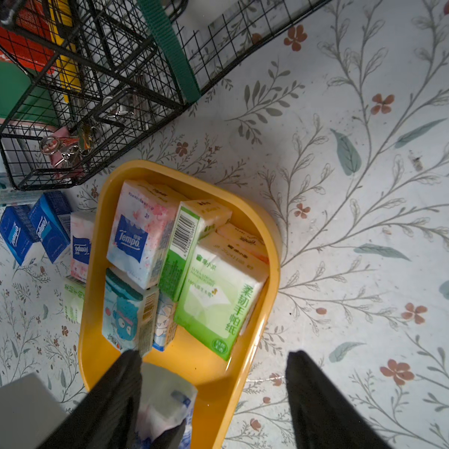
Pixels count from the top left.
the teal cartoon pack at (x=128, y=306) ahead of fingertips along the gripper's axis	4.1 inches
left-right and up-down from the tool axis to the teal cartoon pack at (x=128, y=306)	3.1 inches to the left / 2.9 inches down
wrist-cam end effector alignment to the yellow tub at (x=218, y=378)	0.0 inches to the right / 6.7 inches down
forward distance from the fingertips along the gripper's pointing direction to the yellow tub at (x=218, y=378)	4.2 inches
